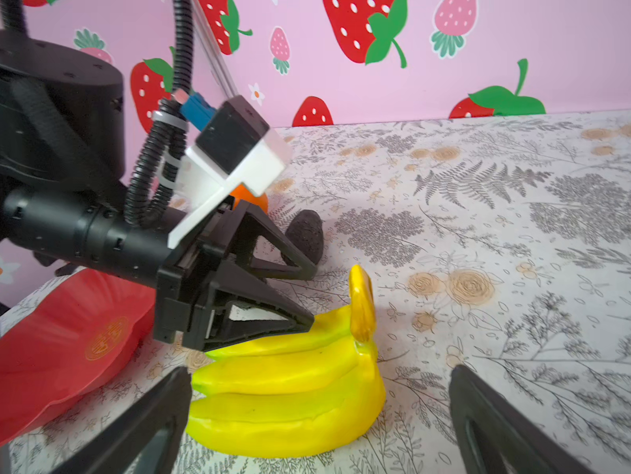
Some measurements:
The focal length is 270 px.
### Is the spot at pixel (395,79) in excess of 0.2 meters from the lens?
Yes

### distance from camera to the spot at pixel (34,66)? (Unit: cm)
It's 12.7 centimeters away.

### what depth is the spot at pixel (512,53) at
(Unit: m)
0.401 meters or so.

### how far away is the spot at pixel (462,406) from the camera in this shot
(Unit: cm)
It's roughly 8.6 centimeters from the lens.

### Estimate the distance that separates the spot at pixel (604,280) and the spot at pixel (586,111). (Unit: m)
The distance is about 0.323 meters.

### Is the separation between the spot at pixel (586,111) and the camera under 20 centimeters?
No

